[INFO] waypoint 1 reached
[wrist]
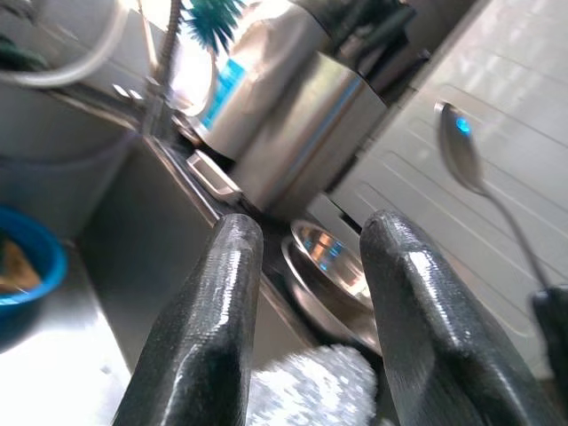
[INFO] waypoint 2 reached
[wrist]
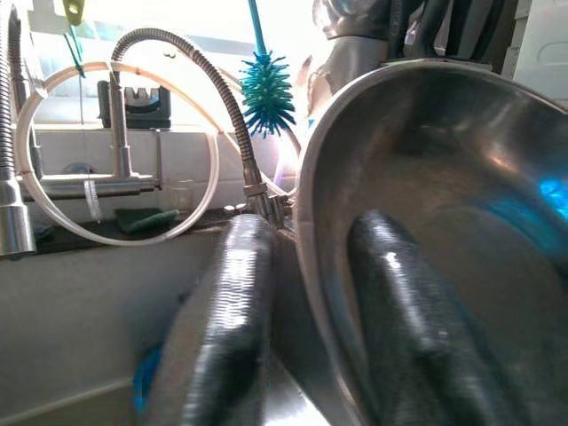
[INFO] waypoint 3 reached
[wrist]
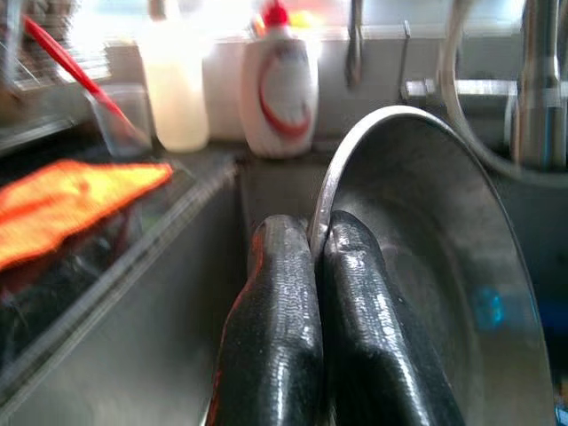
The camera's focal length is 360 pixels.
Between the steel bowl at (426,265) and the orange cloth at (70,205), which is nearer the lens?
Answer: steel bowl
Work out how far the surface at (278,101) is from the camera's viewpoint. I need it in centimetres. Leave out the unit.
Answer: 38.4
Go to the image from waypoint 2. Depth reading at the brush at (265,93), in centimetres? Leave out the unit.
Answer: 36.7
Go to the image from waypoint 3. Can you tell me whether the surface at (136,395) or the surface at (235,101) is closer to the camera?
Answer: surface at (136,395)
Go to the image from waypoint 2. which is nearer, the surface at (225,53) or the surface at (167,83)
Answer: surface at (167,83)
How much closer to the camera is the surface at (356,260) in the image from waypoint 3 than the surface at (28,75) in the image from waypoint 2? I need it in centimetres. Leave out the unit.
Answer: 29.4
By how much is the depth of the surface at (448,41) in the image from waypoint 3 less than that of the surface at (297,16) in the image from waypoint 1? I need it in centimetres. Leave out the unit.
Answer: 13.9
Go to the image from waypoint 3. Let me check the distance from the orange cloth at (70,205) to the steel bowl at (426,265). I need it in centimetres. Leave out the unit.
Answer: 27.8
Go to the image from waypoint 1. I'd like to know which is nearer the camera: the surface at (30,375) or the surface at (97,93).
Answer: surface at (30,375)
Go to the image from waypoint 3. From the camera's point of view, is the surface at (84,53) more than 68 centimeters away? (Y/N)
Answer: N
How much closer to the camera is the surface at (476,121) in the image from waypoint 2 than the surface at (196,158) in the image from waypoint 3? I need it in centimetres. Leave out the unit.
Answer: 25.2
